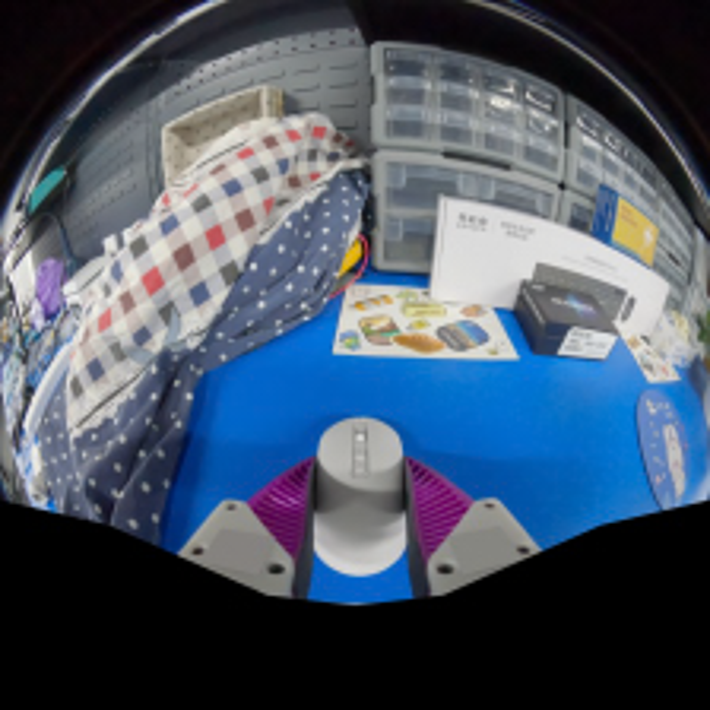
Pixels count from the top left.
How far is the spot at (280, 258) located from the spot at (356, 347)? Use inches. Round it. 5
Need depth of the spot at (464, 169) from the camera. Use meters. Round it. 0.29
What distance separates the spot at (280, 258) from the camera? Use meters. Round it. 0.27
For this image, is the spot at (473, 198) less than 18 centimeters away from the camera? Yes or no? No.
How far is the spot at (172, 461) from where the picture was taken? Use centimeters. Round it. 18
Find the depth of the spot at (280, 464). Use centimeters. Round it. 20
